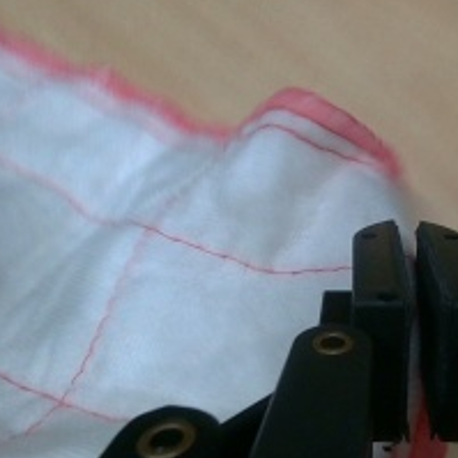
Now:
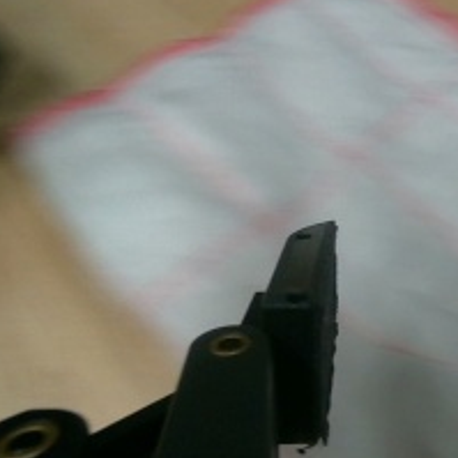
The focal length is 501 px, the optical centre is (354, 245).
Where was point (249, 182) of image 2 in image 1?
[26, 272]
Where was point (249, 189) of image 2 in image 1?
[27, 281]
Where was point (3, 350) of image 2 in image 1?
out of view
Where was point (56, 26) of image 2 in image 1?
out of view
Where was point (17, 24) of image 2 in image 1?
out of view
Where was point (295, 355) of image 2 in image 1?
on the gripper
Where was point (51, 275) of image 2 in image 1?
out of view
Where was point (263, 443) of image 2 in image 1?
on the gripper
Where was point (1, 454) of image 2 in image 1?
on the gripper
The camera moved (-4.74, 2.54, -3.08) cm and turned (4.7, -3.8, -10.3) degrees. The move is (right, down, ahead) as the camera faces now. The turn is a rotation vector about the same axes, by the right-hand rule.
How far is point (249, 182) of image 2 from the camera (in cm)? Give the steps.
Same point in image 1: (26, 272)
Lens distortion: small
Without the rotation = (26, 272) rotated by (-4.7, 3.8, 10.3) degrees = (67, 257)
Parallax in x = 67 − 249 = -182 px
Pixels from centre = 67 − 354 = -287 px
Depth = (focal length × move right − pixels from centre × move ahead) / parallax = (501 × (-4.74) − (-287) × (-3.08)) / (-182) = (-2374.74 − 883.96) / (-182) = -3258.7 / (-182) = 17.9 cm
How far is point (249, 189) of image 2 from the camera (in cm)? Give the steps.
Same point in image 1: (27, 281)
Lens distortion: small
Without the rotation = (27, 281) rotated by (-4.7, 3.8, 10.3) degrees = (66, 266)
Parallax in x = 66 − 249 = -183 px
Pixels from centre = 66 − 354 = -288 px
Depth = (focal length × move right − pixels from centre × move ahead) / parallax = (501 × (-4.74) − (-288) × (-3.08)) / (-183) = (-2374.74 − 887.04) / (-183) = -3261.78 / (-183) = 17.8 cm
